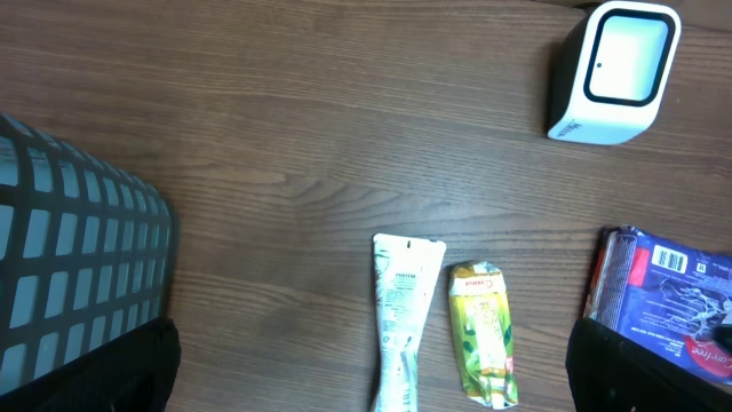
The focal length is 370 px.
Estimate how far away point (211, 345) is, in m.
0.40
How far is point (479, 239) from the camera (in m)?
0.41
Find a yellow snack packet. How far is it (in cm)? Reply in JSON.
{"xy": [478, 301], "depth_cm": 36.5}
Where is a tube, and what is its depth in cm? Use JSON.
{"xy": [407, 256], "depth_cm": 38.8}
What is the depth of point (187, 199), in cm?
41.7
